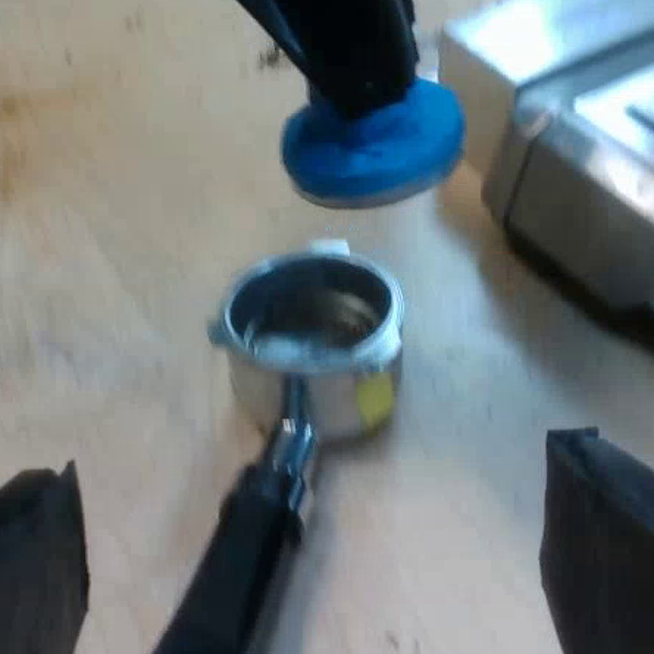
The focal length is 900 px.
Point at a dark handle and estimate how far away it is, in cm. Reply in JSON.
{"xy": [244, 562], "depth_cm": 24.2}
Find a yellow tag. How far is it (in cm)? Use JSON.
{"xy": [375, 390], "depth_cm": 26.9}
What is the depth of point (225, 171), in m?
0.41
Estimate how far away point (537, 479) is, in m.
0.28
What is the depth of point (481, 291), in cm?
34.2
